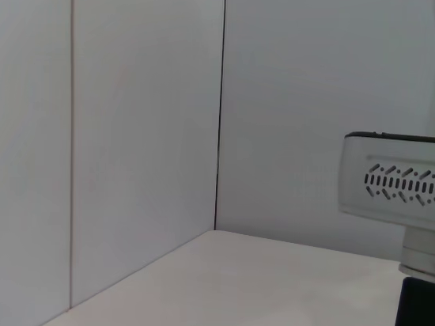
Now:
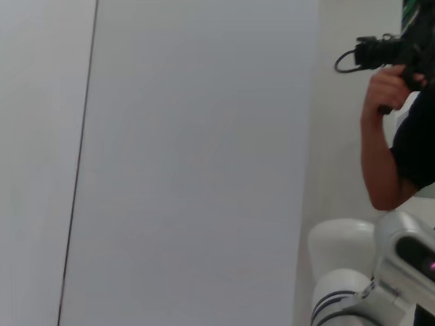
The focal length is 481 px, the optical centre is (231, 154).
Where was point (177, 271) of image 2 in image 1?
[322, 147]
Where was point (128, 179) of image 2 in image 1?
[271, 62]
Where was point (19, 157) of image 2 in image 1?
[176, 41]
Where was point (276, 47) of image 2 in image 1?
out of view
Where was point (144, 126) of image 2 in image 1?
[284, 7]
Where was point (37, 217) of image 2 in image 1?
[195, 98]
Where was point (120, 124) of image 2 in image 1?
[261, 8]
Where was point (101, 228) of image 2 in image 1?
[250, 109]
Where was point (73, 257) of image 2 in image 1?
[227, 136]
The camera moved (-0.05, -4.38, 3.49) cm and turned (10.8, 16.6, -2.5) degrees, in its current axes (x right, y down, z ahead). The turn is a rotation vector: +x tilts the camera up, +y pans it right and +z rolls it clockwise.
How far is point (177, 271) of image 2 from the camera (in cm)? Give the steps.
Same point in image 1: (322, 147)
Lens distortion: small
Corrected for the turn = (322, 147) rotated by (-10.8, -16.6, 2.5) degrees = (180, 240)
Parallax in y = 240 - 271 = -31 px
Pixels from centre = 240 - 154 = 86 px
Depth = (focal length * move down - pixels from centre * move ahead) / parallax = (481 * (-4.38) - 86 * 3.49) / (-31) = (-2106.78 - 300.14) / (-31) = -2406.92 / (-31) = 77.6 cm
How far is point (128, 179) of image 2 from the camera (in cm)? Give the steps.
Same point in image 1: (271, 62)
Lens distortion: small
Corrected for the turn = (271, 62) rotated by (-10.8, -16.6, 2.5) degrees = (132, 152)
Parallax in y = 152 - 179 = -27 px
Pixels from centre = 152 - 154 = -2 px
Depth = (focal length * move down - pixels from centre * move ahead) / parallax = (481 * (-4.38) - (-2) * 3.49) / (-27) = (-2106.78 - (-6.98)) / (-27) = -2099.8 / (-27) = 77.8 cm
